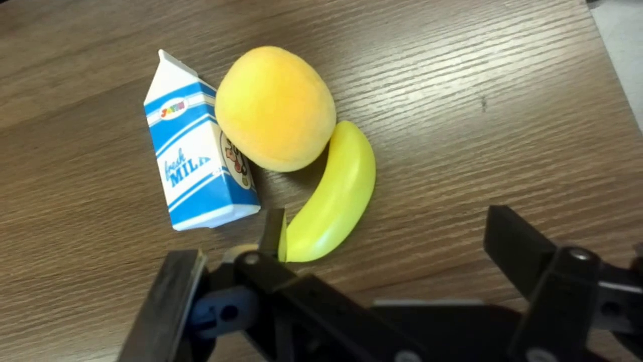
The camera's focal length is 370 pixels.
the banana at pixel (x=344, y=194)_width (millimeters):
30
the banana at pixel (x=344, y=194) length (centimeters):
8.1
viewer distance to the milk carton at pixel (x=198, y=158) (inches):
8.0
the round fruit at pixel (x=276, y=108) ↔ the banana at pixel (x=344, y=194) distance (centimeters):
6.1
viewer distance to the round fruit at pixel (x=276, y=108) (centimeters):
18.0
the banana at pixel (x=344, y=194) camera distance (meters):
0.206
